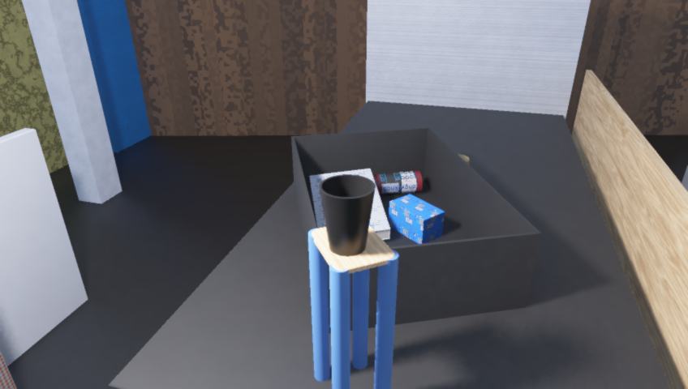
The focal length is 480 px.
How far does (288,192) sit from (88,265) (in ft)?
4.959

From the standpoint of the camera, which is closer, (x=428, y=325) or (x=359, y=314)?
(x=359, y=314)

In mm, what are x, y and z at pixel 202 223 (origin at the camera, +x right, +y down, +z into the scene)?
(-811, 165, 2724)

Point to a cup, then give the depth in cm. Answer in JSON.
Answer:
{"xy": [347, 212], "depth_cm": 56.8}

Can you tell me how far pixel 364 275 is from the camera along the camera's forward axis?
709mm

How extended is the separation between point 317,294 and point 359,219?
17.2cm

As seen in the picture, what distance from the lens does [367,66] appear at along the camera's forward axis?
2196mm

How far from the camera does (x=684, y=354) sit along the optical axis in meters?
0.838

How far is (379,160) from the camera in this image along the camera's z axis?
4.571 feet

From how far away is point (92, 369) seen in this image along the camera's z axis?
1759 millimetres

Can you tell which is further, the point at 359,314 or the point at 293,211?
the point at 293,211

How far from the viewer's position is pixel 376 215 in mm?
1152

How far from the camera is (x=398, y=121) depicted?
77.74 inches

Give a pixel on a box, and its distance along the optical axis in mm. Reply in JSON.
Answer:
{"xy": [416, 219], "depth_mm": 1113}

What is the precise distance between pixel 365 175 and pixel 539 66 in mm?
1152

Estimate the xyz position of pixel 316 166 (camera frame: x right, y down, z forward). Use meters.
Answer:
(-0.080, -0.080, 1.365)

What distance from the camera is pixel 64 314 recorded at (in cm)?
200.0

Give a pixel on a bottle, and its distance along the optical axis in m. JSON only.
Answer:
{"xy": [398, 183], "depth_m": 1.328}

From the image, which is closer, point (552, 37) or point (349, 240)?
point (349, 240)

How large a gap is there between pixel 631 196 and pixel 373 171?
679mm
